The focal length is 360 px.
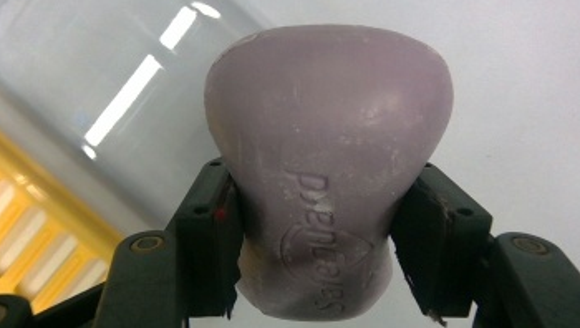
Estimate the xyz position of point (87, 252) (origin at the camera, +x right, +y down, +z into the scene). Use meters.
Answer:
(-0.090, 0.039, 0.155)

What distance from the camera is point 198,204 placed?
0.07 meters

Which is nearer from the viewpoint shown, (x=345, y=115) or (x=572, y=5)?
(x=345, y=115)

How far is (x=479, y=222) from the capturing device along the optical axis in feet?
0.22

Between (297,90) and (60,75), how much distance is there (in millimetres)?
134

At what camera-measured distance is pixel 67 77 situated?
0.501 feet

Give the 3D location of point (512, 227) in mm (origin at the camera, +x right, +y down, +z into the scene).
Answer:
(99, 28, 160)

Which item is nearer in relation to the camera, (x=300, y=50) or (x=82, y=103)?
(x=300, y=50)

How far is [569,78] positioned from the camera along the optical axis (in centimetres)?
15.1

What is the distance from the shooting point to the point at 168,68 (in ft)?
0.50

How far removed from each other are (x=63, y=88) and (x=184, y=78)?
0.05m

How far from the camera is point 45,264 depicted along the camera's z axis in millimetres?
157

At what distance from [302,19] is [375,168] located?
0.10 meters

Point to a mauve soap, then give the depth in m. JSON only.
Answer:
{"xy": [328, 164], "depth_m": 0.069}

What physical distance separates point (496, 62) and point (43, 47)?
19.0 cm

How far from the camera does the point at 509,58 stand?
0.493 feet

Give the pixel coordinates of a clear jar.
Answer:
(90, 80)

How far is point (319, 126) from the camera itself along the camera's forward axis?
6.6 centimetres

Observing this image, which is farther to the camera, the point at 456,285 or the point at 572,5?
the point at 572,5
